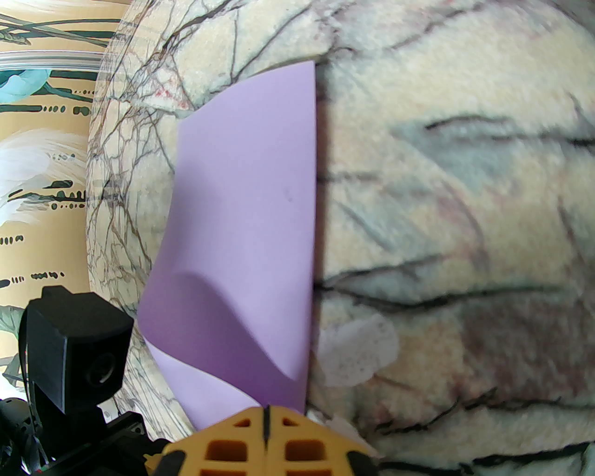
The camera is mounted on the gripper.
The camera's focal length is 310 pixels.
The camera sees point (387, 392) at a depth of 7.4 centimeters.
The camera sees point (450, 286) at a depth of 6.1 centimeters.
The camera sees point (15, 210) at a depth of 47.2 centimeters.
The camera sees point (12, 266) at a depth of 47.3 centimeters.
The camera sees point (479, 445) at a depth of 5.0 centimeters.
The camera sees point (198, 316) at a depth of 11.7 centimeters.
